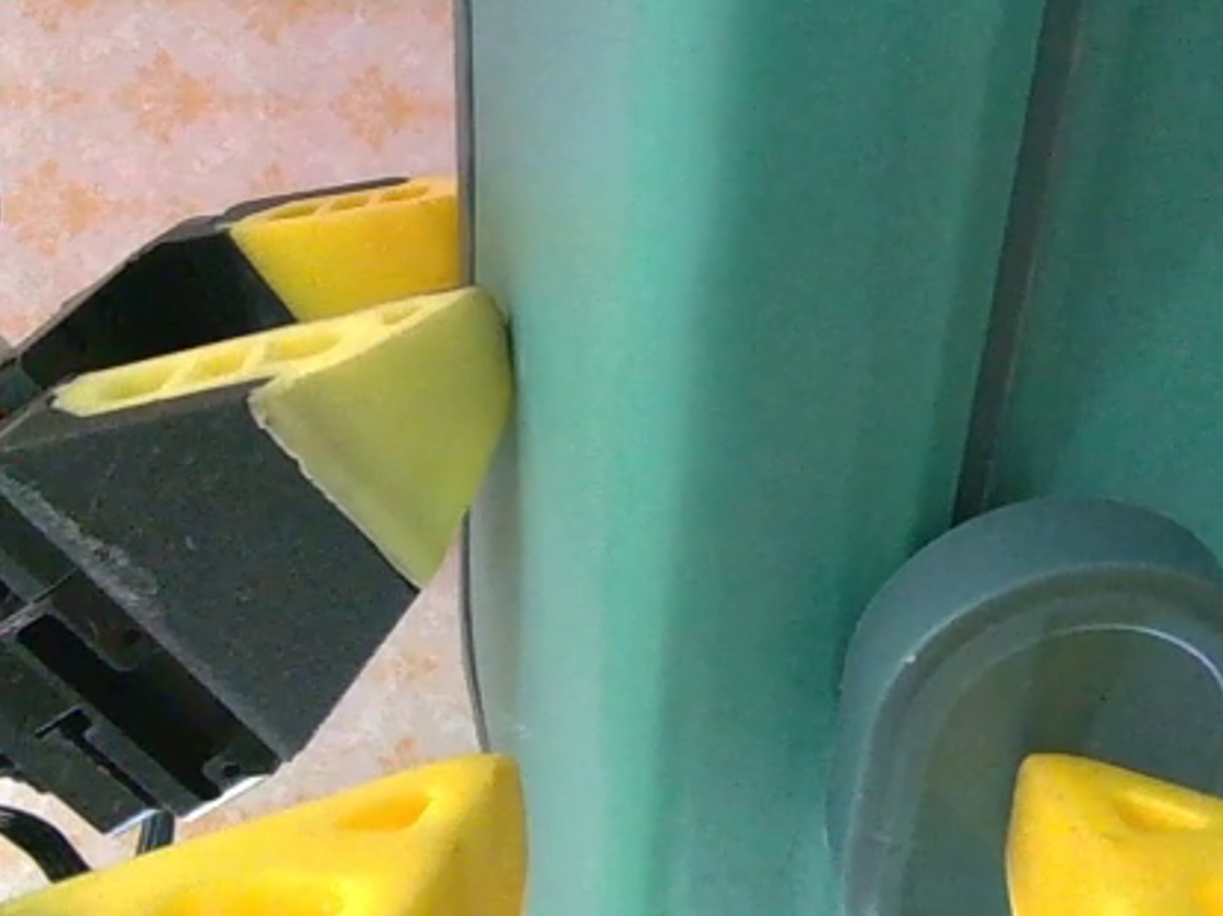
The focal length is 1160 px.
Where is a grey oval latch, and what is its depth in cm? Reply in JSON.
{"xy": [1062, 627], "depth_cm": 8.9}
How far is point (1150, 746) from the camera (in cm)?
9.5
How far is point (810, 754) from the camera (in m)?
0.108
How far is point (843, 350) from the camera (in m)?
0.092
